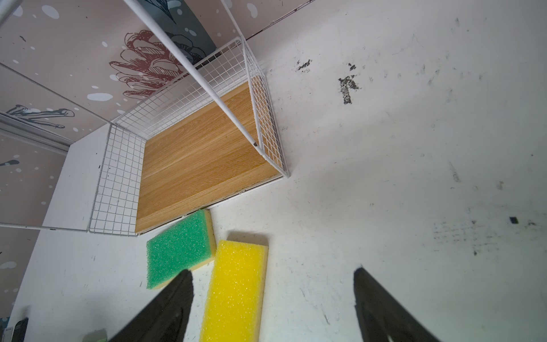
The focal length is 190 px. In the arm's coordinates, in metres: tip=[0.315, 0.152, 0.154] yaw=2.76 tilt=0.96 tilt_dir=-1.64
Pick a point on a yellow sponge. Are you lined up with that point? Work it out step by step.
Yellow sponge: at (232, 315)
Going straight down, the gripper lands at: (323, 268)
Gap right in the image ~ -0.104 m
Gap up in the image ~ -0.045 m
Image right, in the arm's axes = (cos(yaw), sin(yaw)) = (cos(2.76), sin(2.76)) = (-0.928, 0.372)
Image up, in the arm's axes = (-sin(yaw), cos(yaw)) = (-0.372, -0.928)
Move = gap right * image right + gap up * image up = -0.104 * (-0.928, 0.372) + (-0.045) * (-0.372, -0.928) = (0.113, 0.003) m
Goal = tip + move = (0.315, 0.152) + (0.113, 0.003) = (0.428, 0.155) m
Distance to move = sqrt(0.113**2 + 0.003**2) = 0.113 m
Lined up (within 0.02 m)? 0.113 >= 0.02, so no
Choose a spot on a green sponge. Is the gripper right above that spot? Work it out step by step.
Green sponge: at (183, 248)
Going straight down, the gripper lands at: (323, 268)
Gap right in the image ~ -0.195 m
Gap up in the image ~ 0.024 m
Image right, in the arm's axes = (cos(yaw), sin(yaw)) = (cos(2.76), sin(2.76)) = (-0.928, 0.372)
Image up, in the arm's axes = (-sin(yaw), cos(yaw)) = (-0.372, -0.928)
Move = gap right * image right + gap up * image up = -0.195 * (-0.928, 0.372) + 0.024 * (-0.372, -0.928) = (0.172, -0.095) m
Goal = tip + move = (0.315, 0.152) + (0.172, -0.095) = (0.487, 0.057) m
Distance to move = sqrt(0.172**2 + (-0.095)**2) = 0.196 m
Lined up (within 0.02 m)? 0.196 >= 0.02, so no
